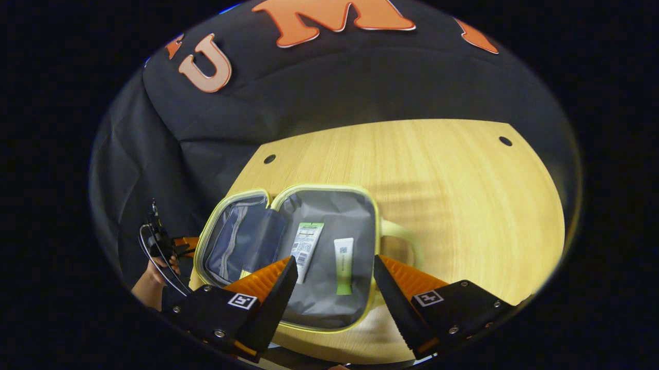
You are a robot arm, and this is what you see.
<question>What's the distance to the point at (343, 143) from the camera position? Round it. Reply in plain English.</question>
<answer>The picture puts the point at (343, 143) at a depth of 53 cm.</answer>
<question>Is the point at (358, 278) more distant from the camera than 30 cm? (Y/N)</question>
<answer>N</answer>
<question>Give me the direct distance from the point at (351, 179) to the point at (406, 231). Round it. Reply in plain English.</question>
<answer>Measured point to point, the point at (351, 179) and the point at (406, 231) are 20 cm apart.</answer>
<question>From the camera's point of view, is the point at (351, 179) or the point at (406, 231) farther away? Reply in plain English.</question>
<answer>Ranking the point at (406, 231) and the point at (351, 179) by depth, the farther comes out as the point at (351, 179).</answer>
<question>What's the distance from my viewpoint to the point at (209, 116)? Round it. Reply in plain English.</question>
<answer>The camera is separated from the point at (209, 116) by 53 cm.</answer>
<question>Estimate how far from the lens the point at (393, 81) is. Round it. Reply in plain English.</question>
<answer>The camera is separated from the point at (393, 81) by 36 cm.</answer>
